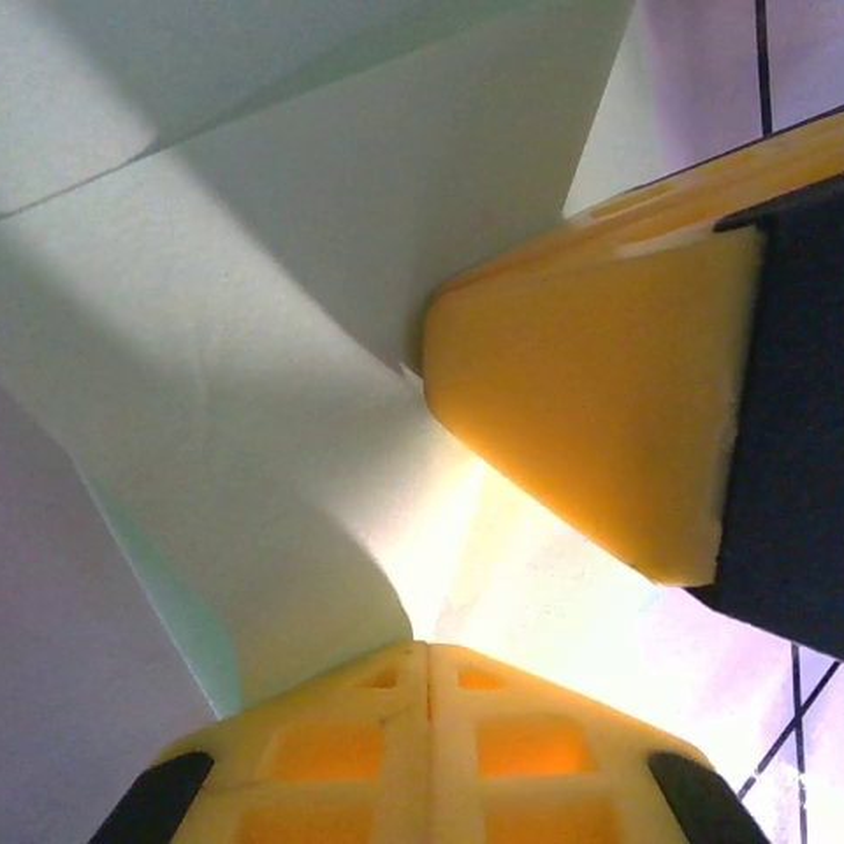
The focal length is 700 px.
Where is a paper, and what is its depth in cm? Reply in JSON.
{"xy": [199, 315], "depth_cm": 7.0}
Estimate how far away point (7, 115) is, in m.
0.057
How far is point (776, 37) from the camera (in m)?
0.129
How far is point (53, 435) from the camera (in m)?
0.063
